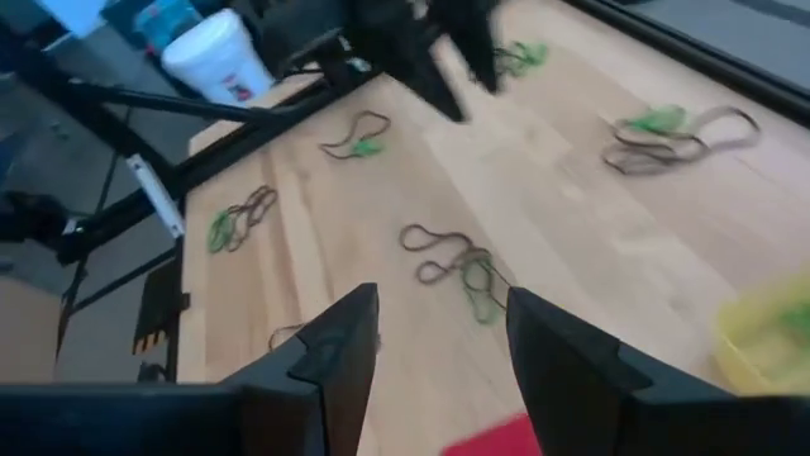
In the image, to point at the yellow basket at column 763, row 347, up or down for the end effector?

down

lateral delta fingertips to the yellow basket

right: 9.9 inches

Looking at this photo, what's the depth of the yellow basket?

11.7 inches

